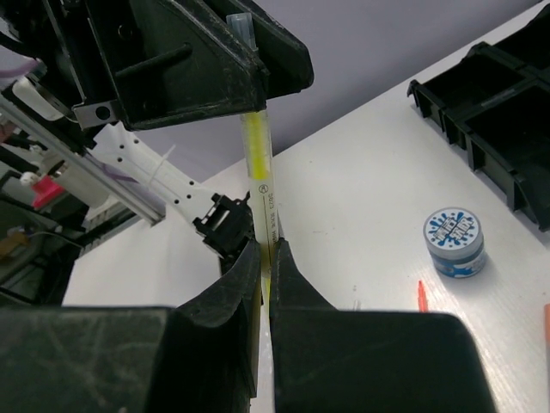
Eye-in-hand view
Which is further into the scene, the pen at <258, 163> or pixel <427, 305>? Pixel <427, 305>
From where the camera is, is pixel <299, 64> the more distant one compared to pixel <76, 234>? No
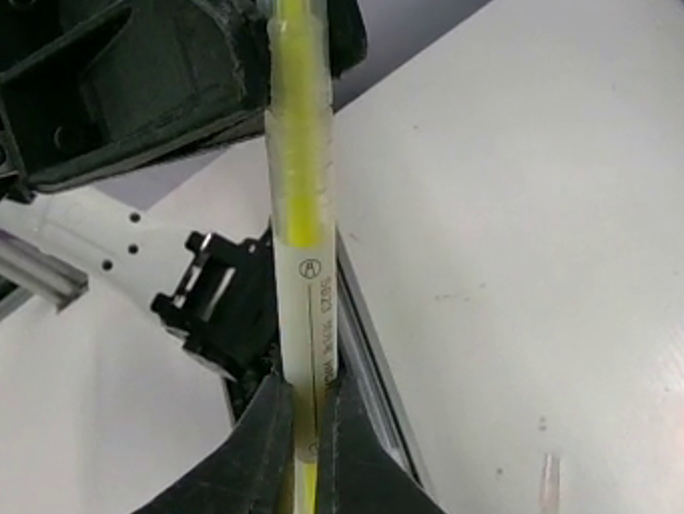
Which is further into the scene, pixel <209, 59> or pixel <602, 67>? Pixel <602, 67>
From where the camera is, is pixel <418, 23> the more distant one compared to pixel <366, 370>? Yes
